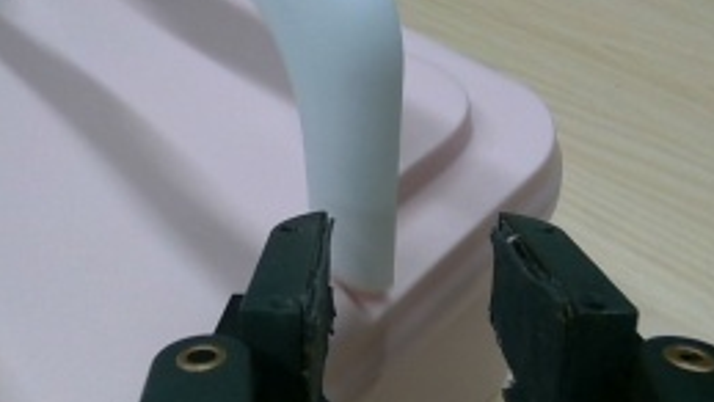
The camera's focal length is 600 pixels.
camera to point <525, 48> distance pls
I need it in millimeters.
~414 millimeters.
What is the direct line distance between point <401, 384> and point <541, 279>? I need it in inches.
~4 inches.
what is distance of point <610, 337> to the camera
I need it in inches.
~3 inches.
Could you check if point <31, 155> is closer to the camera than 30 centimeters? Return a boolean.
True
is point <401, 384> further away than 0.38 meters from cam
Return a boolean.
False
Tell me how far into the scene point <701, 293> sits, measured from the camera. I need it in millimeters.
~279 millimeters.
